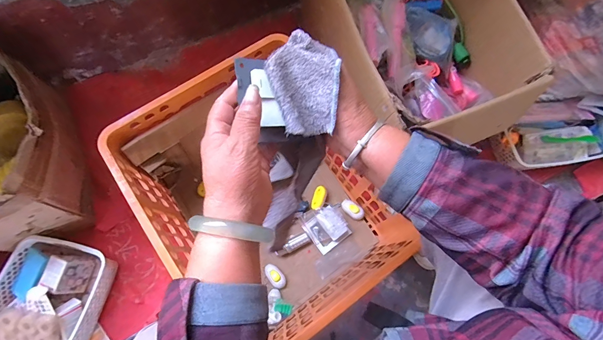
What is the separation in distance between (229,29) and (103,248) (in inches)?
27.27

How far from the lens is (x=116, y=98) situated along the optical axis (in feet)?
2.92

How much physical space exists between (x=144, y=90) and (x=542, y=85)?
0.93 metres

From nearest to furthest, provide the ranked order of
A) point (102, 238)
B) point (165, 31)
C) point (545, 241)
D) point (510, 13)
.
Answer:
point (545, 241) → point (510, 13) → point (102, 238) → point (165, 31)

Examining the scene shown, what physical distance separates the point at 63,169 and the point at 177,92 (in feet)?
1.00

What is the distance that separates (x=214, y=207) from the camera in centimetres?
26.4

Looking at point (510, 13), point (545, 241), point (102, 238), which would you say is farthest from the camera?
point (102, 238)

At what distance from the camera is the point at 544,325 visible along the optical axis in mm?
246

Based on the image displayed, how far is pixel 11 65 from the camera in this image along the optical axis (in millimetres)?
608

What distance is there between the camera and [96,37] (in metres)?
0.79

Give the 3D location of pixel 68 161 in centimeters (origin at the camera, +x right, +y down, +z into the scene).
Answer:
(-49.4, -1.8, 67.6)

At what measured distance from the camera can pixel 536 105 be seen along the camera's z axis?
33.74 inches

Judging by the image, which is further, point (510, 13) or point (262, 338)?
point (510, 13)

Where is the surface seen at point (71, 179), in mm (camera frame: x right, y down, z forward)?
(-498, 21, 691)

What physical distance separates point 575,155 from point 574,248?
0.75 metres

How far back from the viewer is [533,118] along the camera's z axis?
2.762 ft

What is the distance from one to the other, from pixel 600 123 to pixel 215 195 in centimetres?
102.5

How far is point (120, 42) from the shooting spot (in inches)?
32.79

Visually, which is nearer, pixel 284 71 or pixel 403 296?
pixel 284 71

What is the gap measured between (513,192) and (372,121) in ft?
0.46

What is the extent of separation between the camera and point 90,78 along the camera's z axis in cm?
88.4

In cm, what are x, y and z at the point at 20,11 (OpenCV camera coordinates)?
(-58.0, -32.6, 66.0)

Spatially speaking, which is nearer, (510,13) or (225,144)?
(225,144)
